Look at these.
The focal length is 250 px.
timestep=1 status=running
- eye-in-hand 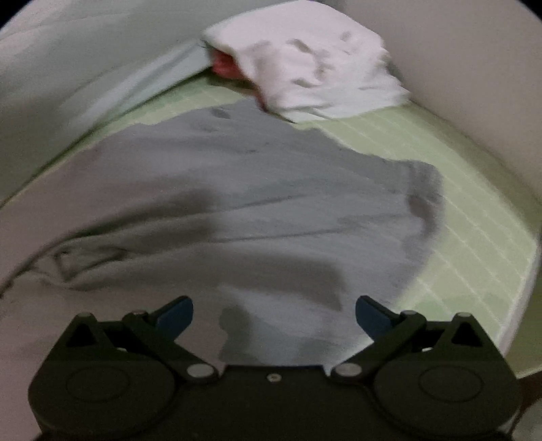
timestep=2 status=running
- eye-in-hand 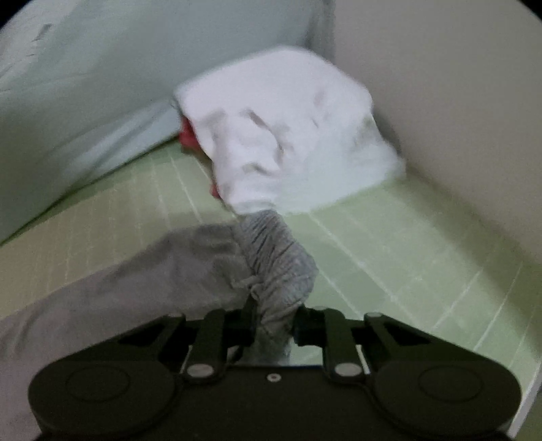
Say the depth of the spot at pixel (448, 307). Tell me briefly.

Around 18.9 centimeters.

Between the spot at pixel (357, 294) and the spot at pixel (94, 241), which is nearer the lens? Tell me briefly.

Looks like the spot at pixel (357, 294).

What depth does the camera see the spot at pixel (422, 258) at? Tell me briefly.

Close to 23.3 centimeters.

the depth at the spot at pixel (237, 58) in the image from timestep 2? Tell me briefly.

It's roughly 37.3 centimeters from the lens.

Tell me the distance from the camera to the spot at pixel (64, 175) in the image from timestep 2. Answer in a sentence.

The camera is 33.3 centimeters from the spot at pixel (64, 175) in the image from timestep 2.

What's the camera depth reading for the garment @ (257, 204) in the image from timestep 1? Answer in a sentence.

The camera is 21.2 centimeters from the garment @ (257, 204) in the image from timestep 1.

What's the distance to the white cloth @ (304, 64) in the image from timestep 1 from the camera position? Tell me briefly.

Depth: 27.4 centimeters.

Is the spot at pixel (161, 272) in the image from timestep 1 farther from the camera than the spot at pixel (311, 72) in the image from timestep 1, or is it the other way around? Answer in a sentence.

It would be the spot at pixel (311, 72) in the image from timestep 1.

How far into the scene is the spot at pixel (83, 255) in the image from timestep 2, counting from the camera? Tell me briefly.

25.3 centimeters from the camera.

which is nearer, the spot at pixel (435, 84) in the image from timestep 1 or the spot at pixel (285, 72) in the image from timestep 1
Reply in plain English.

The spot at pixel (285, 72) in the image from timestep 1, by the look of it.

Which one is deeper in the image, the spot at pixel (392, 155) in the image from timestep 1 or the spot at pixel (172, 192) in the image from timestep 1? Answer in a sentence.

My answer is the spot at pixel (392, 155) in the image from timestep 1.

